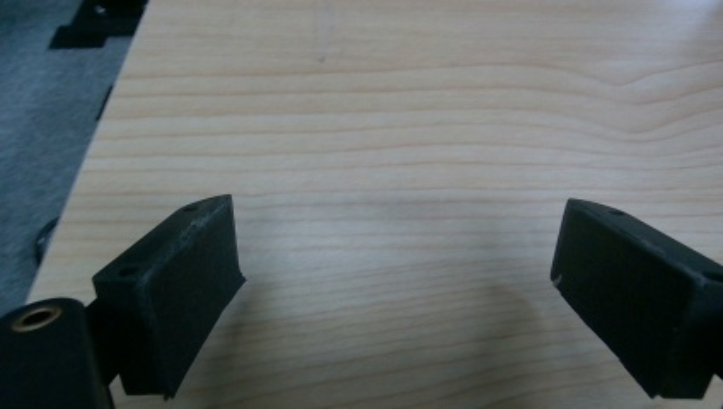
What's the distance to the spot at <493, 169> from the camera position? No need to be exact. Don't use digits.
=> Thirteen centimetres
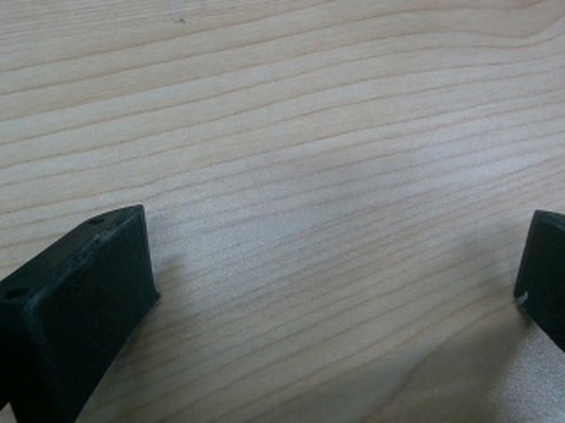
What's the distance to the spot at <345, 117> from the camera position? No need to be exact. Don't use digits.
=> Twelve centimetres
